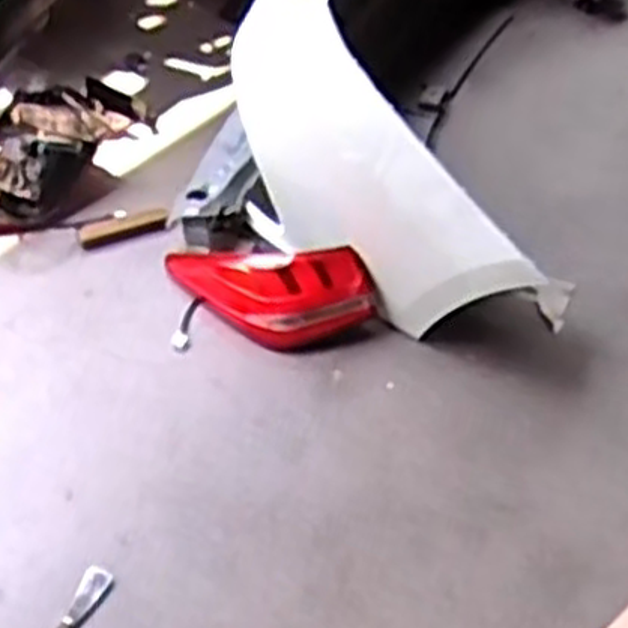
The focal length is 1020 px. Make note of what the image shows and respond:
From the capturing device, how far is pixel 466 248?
1568mm

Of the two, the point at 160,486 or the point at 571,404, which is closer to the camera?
the point at 160,486

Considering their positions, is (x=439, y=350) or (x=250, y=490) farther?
(x=439, y=350)

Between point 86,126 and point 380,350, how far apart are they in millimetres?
713

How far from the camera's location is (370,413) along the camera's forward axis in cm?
166.1

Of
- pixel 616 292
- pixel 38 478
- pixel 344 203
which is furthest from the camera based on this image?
pixel 616 292

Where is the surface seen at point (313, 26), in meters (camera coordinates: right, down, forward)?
(-0.001, -0.410, 1.452)

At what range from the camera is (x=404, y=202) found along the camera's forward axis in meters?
1.579

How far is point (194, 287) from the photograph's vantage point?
1.742 metres

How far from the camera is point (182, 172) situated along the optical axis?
195.6 cm

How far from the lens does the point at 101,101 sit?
1.948 m

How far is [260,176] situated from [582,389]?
25.92 inches

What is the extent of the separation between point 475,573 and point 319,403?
0.359 metres

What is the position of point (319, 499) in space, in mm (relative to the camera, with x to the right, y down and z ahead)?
(8, 282, 1565)

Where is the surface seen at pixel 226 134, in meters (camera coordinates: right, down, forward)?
(-0.162, -0.331, 1.875)

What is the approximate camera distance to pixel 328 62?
4.863 feet

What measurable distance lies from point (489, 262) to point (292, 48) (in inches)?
17.14

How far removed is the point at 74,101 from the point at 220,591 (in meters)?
0.981

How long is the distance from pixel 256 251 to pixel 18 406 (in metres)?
0.463

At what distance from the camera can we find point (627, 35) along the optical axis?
2.394 meters

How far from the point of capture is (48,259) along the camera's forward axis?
180.5cm

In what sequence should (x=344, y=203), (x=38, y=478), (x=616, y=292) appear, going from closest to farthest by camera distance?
(x=38, y=478)
(x=344, y=203)
(x=616, y=292)

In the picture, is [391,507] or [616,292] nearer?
[391,507]
